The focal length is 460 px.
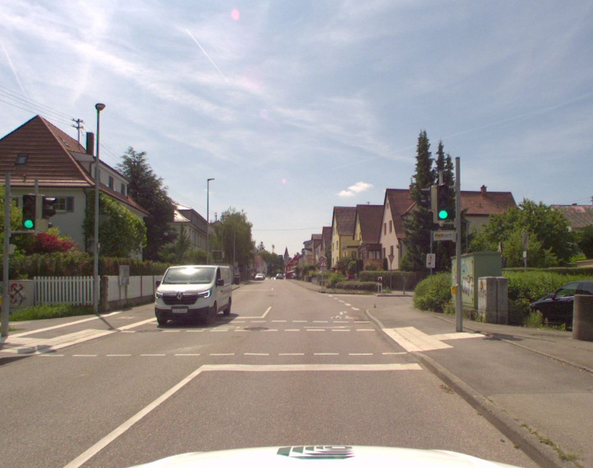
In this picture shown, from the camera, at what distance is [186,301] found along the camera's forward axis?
586 inches

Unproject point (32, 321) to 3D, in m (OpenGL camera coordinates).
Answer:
(-9.47, -3.11, -16.60)

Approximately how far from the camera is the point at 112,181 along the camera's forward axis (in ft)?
124

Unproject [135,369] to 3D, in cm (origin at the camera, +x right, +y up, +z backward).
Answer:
(-280, -235, -796)

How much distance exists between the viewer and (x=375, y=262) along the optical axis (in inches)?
2043

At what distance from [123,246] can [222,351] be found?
915 inches

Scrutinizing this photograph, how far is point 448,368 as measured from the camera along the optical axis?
6913mm

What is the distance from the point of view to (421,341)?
1029cm

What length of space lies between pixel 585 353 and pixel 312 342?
558 cm

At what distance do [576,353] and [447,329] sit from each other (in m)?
4.33

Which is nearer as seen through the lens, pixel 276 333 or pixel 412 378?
pixel 412 378

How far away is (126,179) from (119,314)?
31606mm

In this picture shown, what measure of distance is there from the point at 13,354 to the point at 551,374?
33.3ft

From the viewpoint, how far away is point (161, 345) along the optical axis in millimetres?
10952

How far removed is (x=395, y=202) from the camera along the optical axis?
169ft

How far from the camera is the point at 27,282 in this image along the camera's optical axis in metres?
18.2

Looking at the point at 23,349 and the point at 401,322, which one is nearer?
the point at 23,349

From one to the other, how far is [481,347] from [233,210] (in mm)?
66914

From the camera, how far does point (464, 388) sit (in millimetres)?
5579

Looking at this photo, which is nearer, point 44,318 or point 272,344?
point 272,344

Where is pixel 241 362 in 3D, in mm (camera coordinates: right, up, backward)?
(-1003, -2327, -8265)

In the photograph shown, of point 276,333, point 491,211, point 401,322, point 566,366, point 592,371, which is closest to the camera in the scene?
point 592,371

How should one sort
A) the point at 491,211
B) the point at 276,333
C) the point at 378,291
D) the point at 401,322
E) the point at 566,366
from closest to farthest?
the point at 566,366, the point at 276,333, the point at 401,322, the point at 378,291, the point at 491,211
